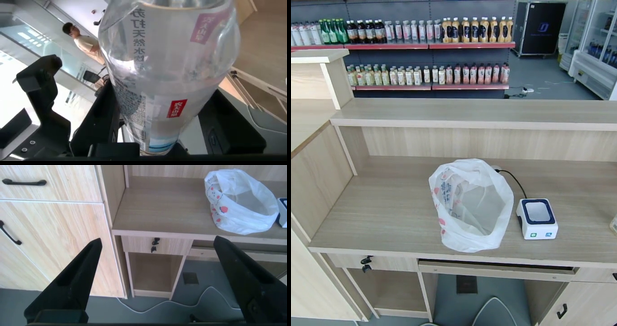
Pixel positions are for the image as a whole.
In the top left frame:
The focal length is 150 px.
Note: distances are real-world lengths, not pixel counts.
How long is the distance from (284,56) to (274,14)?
0.281 meters

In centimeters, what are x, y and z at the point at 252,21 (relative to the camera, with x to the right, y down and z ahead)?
(58.6, -31.6, 77.1)

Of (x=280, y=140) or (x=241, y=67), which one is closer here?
(x=241, y=67)

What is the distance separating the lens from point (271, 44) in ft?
2.046

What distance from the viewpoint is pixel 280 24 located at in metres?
0.643

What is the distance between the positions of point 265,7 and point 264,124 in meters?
0.756

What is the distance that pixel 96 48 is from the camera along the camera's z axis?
7.571ft

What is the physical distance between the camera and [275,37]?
625mm

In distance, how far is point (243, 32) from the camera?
0.772 meters

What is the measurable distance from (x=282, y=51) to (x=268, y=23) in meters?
0.205

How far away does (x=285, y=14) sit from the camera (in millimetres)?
656

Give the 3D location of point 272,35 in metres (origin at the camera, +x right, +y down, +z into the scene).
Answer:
(0.577, -0.203, 0.646)

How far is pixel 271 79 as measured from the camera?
0.543 m

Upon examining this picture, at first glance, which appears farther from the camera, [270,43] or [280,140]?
[280,140]

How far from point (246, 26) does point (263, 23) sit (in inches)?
3.27

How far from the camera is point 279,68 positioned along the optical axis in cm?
54.5
